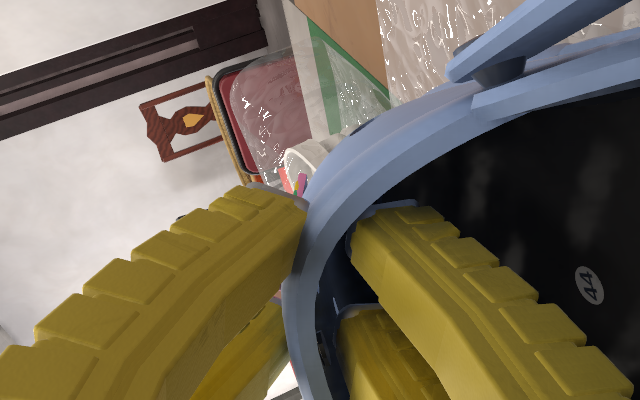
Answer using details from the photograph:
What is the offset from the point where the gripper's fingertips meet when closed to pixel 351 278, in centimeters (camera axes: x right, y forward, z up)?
(1.5, 14.2, -1.9)

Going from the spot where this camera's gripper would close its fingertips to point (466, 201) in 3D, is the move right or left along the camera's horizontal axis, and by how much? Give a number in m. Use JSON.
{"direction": "right", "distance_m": 0.049}

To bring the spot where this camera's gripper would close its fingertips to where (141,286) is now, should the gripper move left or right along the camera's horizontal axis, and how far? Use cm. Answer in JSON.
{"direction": "left", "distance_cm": 3.1}

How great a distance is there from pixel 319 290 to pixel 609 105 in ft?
0.372

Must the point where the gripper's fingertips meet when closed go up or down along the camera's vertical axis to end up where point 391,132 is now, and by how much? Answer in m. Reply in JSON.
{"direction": "up", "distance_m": 0.035}

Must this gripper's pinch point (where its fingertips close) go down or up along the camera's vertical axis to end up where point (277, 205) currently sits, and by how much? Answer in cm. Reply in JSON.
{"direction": "up", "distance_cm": 1.8}

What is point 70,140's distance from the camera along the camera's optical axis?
432.8 centimetres

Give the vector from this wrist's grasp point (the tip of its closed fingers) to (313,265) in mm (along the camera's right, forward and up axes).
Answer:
(-2, -19, 5)

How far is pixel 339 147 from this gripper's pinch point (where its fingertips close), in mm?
40

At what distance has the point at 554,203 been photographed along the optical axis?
149 mm

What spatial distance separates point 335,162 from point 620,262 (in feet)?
0.232

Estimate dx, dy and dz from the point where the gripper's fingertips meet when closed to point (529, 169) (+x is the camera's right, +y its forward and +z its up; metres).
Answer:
(0.055, 0.009, 0.028)

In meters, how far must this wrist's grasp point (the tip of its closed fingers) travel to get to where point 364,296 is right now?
0.152

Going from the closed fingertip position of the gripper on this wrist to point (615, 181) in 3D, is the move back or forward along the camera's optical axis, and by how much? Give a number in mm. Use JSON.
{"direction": "back", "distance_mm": 20}

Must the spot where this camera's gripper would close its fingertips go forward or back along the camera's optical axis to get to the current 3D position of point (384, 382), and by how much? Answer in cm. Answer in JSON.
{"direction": "back", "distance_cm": 1.8}

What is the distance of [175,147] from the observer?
4704mm

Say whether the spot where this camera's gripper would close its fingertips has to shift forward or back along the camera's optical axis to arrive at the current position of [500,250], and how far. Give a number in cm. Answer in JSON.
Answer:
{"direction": "forward", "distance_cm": 3.8}

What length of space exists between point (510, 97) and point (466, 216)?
0.348 ft

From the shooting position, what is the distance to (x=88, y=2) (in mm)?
2348

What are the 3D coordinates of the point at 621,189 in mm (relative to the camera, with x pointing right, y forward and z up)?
(65, 124, 2)
